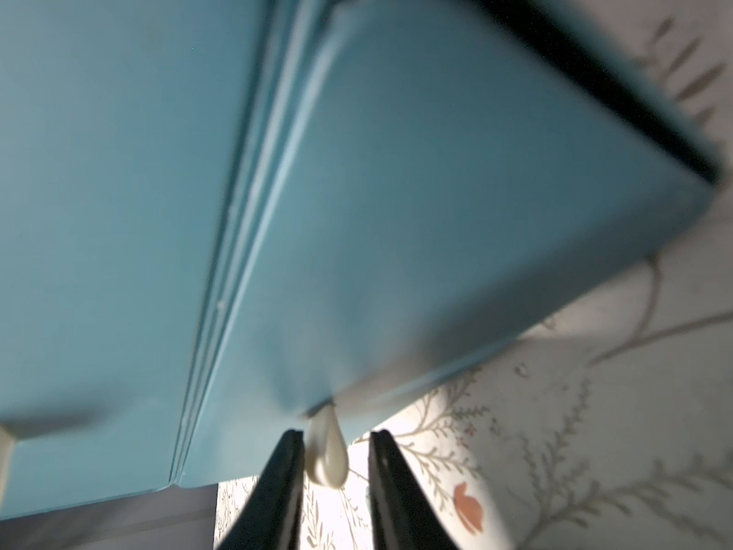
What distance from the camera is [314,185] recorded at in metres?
0.039

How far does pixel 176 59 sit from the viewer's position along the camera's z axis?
0.096 feet

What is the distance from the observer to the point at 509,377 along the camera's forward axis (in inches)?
3.44

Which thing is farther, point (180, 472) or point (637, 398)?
point (180, 472)

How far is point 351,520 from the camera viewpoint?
0.479 ft

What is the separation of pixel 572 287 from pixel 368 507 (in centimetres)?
12.1

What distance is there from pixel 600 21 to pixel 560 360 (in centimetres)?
7.4

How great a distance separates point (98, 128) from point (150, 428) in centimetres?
7.9

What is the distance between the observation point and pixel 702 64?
61 millimetres

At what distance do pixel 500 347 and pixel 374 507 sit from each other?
0.178 ft

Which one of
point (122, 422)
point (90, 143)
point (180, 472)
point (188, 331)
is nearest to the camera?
point (90, 143)

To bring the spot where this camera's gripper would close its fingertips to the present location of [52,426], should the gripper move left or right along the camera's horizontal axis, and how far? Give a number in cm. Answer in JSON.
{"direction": "left", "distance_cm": 6.4}

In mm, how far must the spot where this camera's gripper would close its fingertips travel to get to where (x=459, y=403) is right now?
38

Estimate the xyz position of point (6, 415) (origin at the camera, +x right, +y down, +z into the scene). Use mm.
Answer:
(-71, 26, 55)

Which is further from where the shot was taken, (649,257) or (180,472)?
(180,472)

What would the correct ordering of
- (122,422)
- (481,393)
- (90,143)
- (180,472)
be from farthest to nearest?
1. (180,472)
2. (481,393)
3. (122,422)
4. (90,143)

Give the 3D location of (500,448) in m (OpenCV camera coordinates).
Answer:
(0.036, 0.043, 0.087)

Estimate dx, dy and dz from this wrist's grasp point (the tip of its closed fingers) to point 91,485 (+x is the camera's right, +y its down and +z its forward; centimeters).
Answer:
(-9.1, 2.1, 0.7)

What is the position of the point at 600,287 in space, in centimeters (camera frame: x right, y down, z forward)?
(5.1, 0.2, 7.2)

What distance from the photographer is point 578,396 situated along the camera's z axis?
0.073 meters

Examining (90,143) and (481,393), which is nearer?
(90,143)

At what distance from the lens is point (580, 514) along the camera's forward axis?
7.1 cm

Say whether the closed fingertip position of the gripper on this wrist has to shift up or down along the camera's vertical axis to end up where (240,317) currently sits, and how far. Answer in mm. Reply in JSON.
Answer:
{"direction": "up", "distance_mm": 42}

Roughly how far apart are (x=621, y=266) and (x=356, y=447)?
12.4cm

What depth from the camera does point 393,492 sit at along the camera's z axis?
0.072 m

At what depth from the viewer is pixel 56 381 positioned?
2.05 inches

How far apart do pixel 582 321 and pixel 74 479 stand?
0.154 metres
